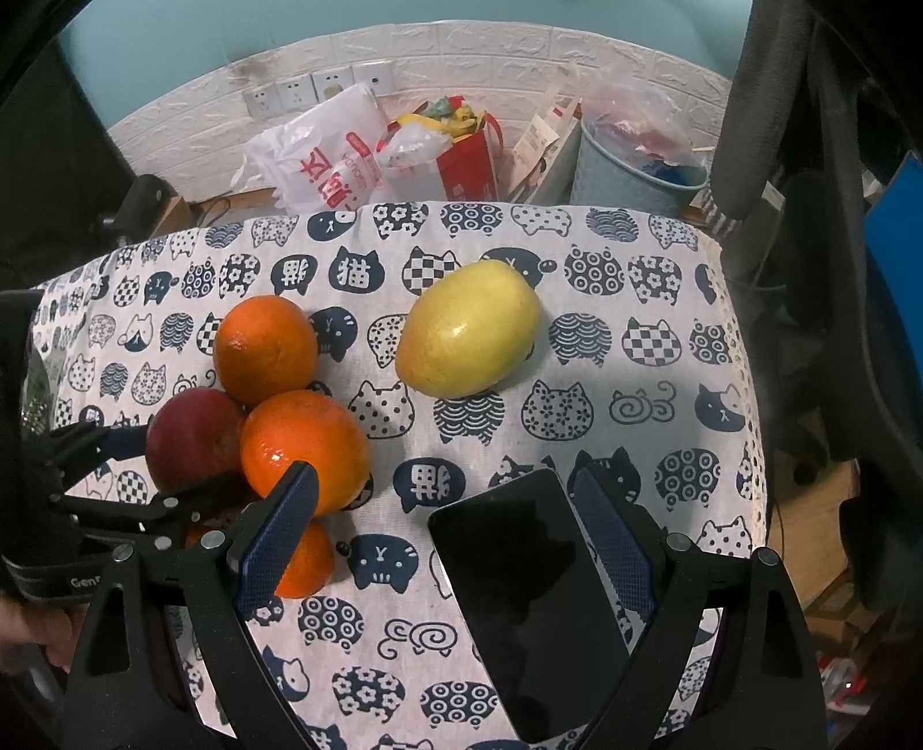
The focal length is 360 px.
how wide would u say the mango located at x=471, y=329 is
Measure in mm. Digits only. 78
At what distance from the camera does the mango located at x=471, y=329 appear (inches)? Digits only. 6.1
